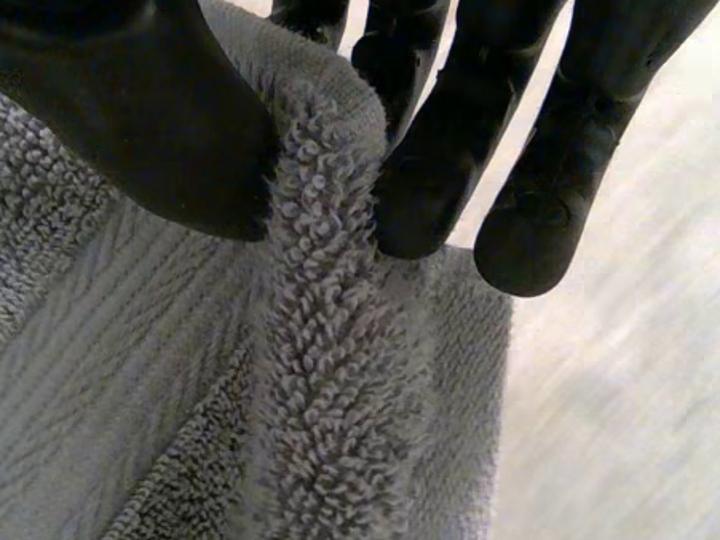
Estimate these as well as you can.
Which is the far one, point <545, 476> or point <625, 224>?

I'd go with point <625, 224>.

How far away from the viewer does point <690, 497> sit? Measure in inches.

Close to 18.7 in.

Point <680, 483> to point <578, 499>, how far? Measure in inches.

Around 3.0 in, point to point.

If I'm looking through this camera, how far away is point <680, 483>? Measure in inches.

Close to 18.8 in.

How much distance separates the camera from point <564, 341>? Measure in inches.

The camera is 20.8 in from point <564, 341>.

